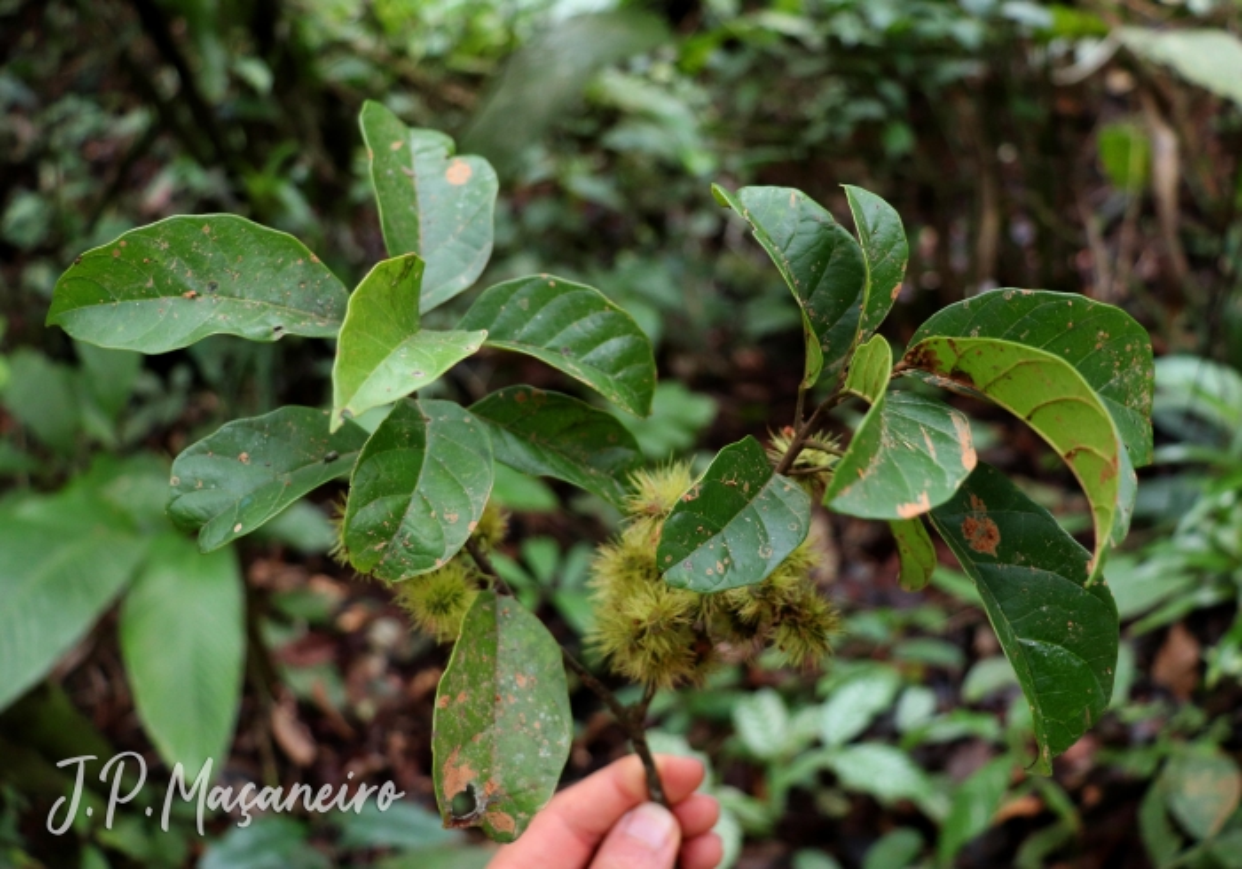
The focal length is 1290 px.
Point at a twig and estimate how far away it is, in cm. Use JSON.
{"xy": [597, 687], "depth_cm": 35.2}
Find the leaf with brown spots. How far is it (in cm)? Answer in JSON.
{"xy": [1035, 603], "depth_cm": 29.5}
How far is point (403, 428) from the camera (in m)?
0.306
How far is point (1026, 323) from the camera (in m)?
0.292
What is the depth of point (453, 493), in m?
0.299
